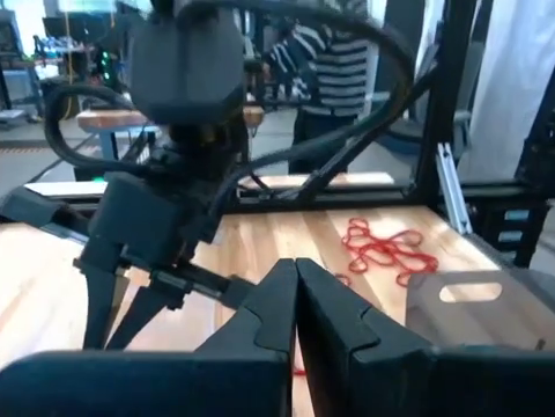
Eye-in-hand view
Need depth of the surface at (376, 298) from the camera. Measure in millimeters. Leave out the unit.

431

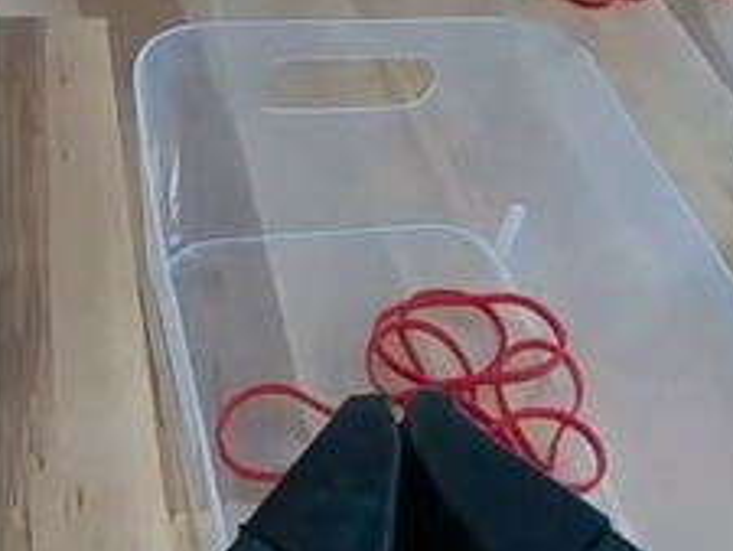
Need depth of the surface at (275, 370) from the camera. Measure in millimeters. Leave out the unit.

321

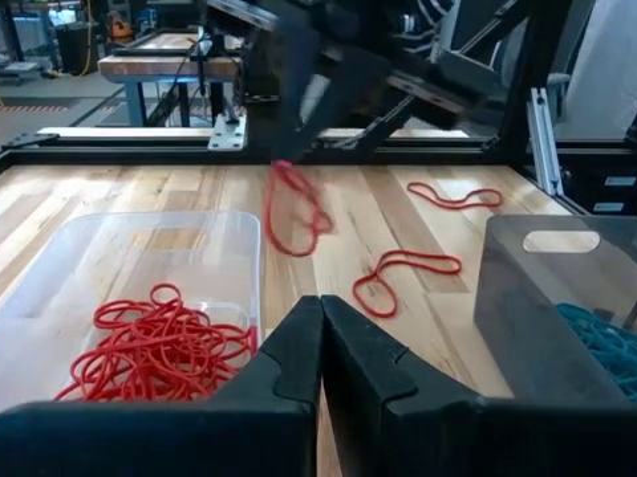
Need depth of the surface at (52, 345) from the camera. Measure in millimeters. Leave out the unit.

293

